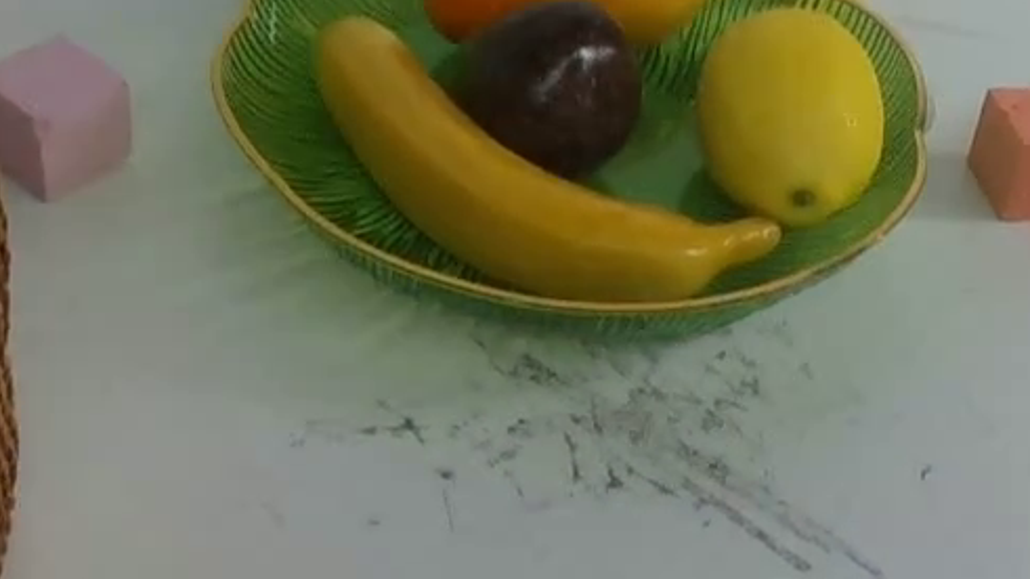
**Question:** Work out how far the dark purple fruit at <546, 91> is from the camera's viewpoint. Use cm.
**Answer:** 61.9 centimetres

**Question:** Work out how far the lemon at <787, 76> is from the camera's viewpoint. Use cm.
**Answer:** 62.8 centimetres

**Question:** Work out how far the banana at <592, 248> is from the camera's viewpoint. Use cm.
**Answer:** 58.6 centimetres

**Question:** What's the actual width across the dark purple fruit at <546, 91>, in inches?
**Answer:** 2.2 inches

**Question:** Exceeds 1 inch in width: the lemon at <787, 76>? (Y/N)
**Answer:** Y

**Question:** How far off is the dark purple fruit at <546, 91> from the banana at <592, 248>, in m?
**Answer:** 0.062 metres

